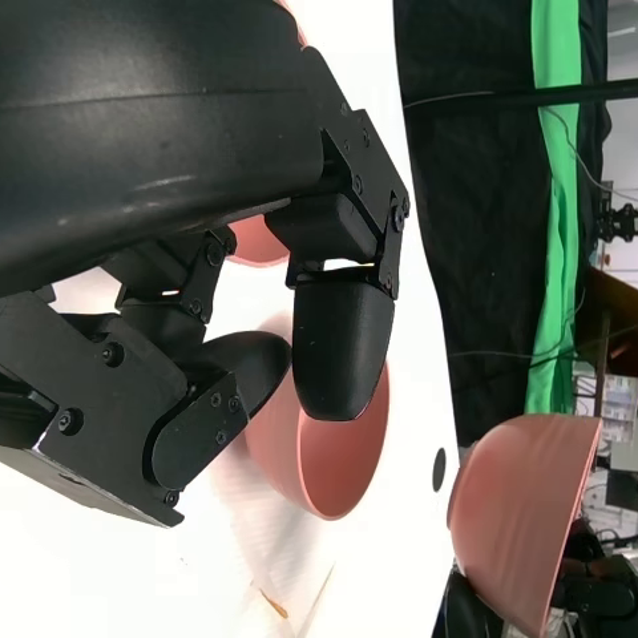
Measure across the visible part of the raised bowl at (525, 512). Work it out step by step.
Actual size: about 9.7 cm
Opposite edges: (487, 604), (539, 414)
Size in pixels = sqrt((539 - 487)^2 + (604 - 414)^2) = 197 px
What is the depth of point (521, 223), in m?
0.87
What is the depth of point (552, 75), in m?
0.72
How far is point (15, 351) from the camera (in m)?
0.07
